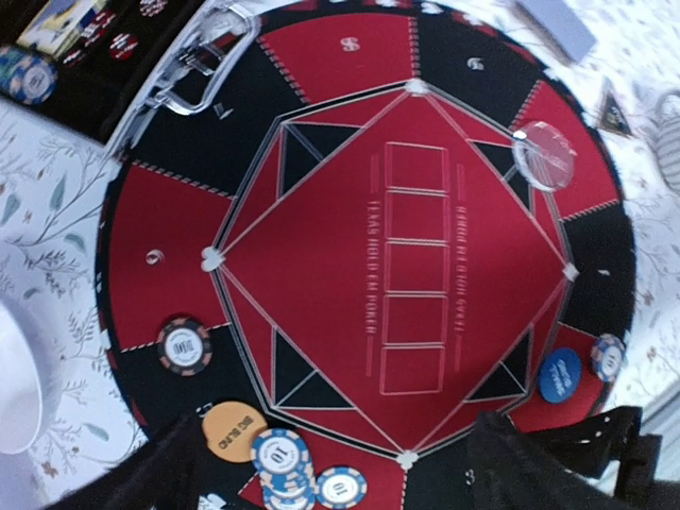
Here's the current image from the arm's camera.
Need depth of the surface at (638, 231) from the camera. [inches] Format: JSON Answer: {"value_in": 11.1}
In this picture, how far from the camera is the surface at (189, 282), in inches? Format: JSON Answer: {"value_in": 9.3}
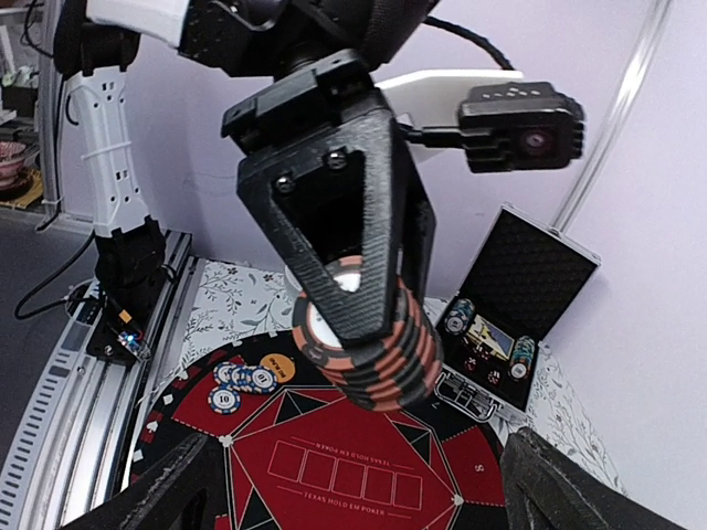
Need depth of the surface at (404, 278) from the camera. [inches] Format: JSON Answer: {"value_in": 5.1}
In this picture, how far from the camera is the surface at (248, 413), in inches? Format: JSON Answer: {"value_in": 16.5}
